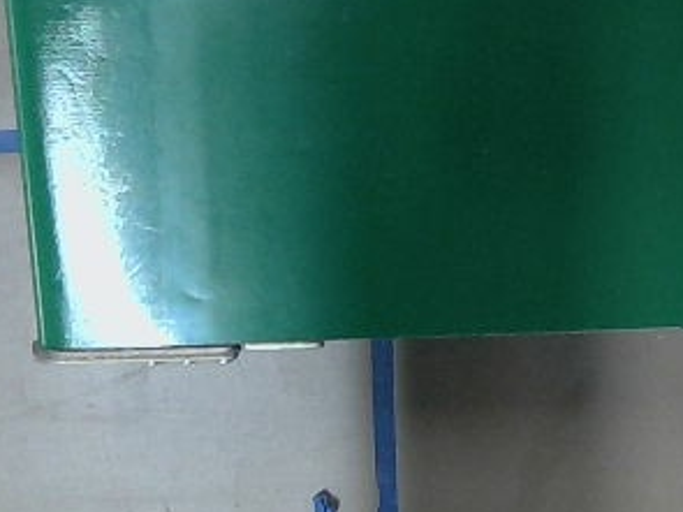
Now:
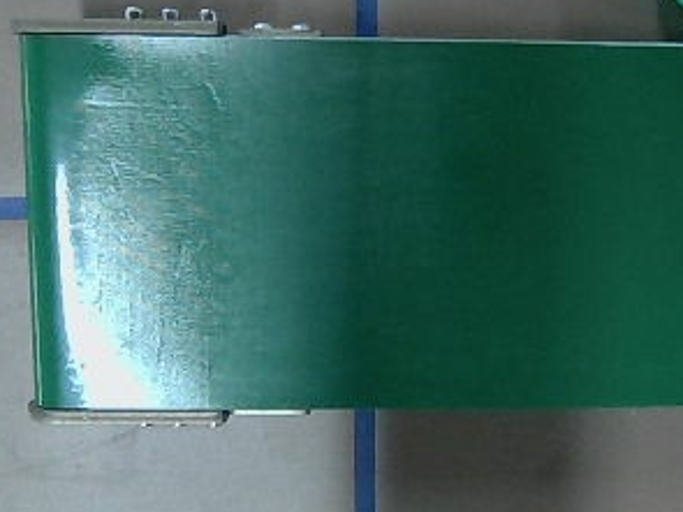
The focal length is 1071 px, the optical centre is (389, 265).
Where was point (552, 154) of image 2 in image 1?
[570, 65]
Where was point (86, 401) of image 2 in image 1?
[90, 341]
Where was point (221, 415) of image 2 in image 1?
[231, 351]
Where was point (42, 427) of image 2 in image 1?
[48, 367]
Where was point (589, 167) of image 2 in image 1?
[610, 78]
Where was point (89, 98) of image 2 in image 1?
[76, 21]
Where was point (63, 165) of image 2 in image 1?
[54, 94]
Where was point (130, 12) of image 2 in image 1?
out of view
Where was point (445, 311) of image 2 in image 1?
[461, 236]
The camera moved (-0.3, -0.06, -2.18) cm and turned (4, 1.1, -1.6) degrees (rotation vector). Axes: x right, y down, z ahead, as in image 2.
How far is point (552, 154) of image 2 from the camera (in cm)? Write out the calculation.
In image 1: (570, 65)
Lens distortion: small
With the camera's turn undone = (570, 65) rotated by (-4, -1.1, 1.6) degrees = (552, 147)
Shift in y = 147 − 154 = -7 px, too small to triangulate
Estimated depth ≈ 42.8 cm
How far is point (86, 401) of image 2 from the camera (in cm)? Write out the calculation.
In image 1: (90, 341)
Lens distortion: small
With the camera's turn undone = (90, 341) rotated by (-4, -1.1, 1.6) degrees = (62, 408)
Shift in x = 62 − 86 = -24 px
Pixels from centre = 62 − 389 = -327 px
Depth = (focal length × move right − pixels from centre × move ahead) ÷ shift = (1071 × (-0.3) − (-327) × (-2.18)) ÷ (-24) = (-321.3 − 712.86) ÷ (-24) = -1034.16 ÷ (-24) = 43.1 cm
